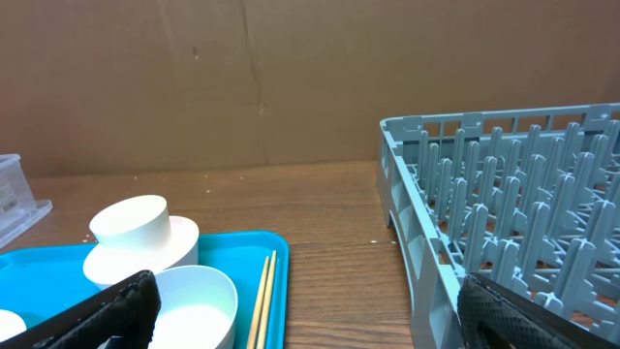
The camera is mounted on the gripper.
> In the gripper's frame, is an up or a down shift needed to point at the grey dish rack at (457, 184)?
down
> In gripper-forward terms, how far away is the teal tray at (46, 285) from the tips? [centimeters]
21.5 cm
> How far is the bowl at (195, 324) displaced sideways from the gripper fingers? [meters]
left by 0.109 m
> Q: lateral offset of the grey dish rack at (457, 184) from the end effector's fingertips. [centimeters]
right by 15.6 cm
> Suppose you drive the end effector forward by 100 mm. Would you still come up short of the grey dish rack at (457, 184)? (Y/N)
Y
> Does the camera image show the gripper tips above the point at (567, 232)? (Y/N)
N
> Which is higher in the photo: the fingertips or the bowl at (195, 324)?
the fingertips
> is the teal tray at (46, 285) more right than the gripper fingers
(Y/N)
N
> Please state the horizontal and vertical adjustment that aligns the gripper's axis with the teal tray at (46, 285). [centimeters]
left by 32.1 cm and down by 21.2 cm
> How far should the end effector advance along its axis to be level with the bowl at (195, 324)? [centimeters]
14.1 cm
